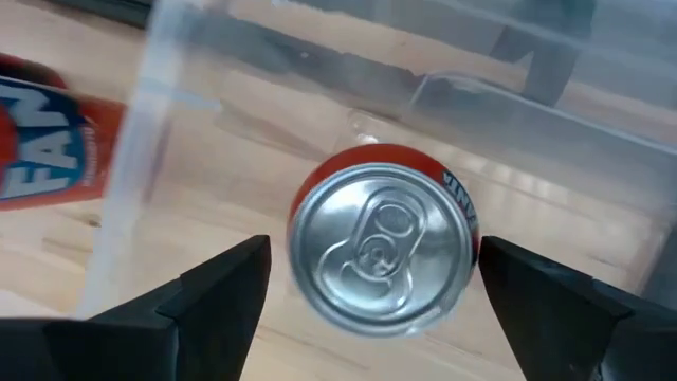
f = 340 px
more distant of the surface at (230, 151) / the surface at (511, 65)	the surface at (230, 151)
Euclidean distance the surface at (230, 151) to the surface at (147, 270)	11.2 cm
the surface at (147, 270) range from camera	25.5 cm
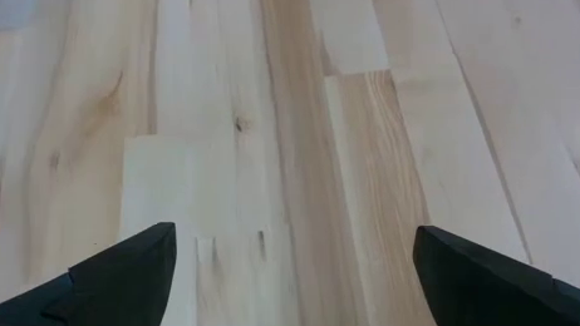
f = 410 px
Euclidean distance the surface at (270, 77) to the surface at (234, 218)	10.0 cm
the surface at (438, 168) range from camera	24.2 cm
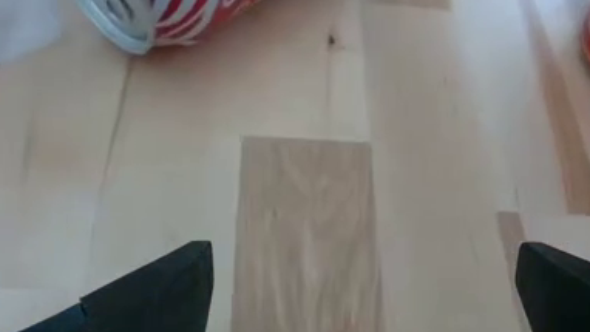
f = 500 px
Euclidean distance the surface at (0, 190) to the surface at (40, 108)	3.2 cm
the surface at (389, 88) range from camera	19.8 cm
